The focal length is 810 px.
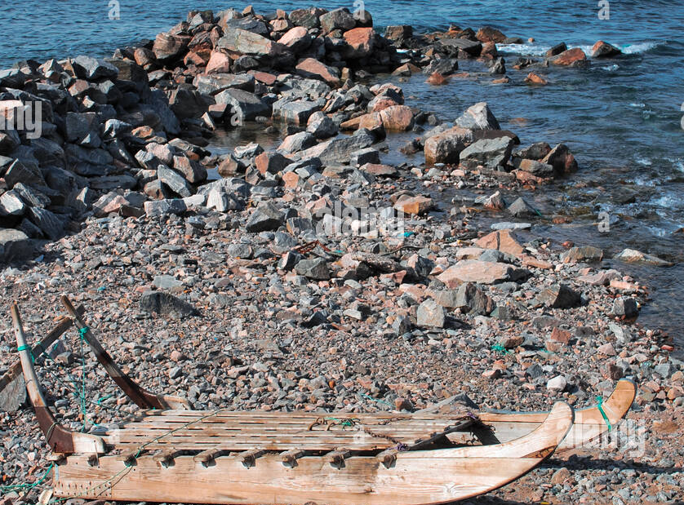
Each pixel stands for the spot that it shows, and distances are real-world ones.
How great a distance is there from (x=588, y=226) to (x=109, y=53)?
20.2 metres

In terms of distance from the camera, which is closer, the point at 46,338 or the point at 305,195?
the point at 46,338

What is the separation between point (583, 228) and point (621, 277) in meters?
2.45

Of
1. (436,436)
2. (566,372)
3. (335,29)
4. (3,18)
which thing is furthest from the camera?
(3,18)

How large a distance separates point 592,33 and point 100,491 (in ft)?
108

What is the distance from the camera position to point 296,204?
13686mm

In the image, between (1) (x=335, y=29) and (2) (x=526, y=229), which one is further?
(1) (x=335, y=29)

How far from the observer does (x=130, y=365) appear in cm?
769

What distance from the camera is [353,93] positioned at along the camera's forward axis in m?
21.0

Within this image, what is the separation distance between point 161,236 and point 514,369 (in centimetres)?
574

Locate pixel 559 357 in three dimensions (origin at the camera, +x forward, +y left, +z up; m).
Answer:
(8.35, -2.27, -1.10)

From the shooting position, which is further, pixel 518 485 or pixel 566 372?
pixel 566 372

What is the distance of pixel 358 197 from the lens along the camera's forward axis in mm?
13695

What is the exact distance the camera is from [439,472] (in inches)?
207

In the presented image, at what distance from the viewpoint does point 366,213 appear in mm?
13041

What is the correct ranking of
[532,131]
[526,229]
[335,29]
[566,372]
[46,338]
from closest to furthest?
[46,338] < [566,372] < [526,229] < [532,131] < [335,29]

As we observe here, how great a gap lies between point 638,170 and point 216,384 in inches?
457

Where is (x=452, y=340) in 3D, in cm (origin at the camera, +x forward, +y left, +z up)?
(862, -119, -95)

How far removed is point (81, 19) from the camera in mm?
36416

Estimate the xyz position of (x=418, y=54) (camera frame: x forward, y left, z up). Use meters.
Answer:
(28.60, -2.71, 7.03)

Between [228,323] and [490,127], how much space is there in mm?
10872

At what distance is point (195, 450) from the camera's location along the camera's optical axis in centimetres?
563

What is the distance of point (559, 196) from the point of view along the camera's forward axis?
1466 cm
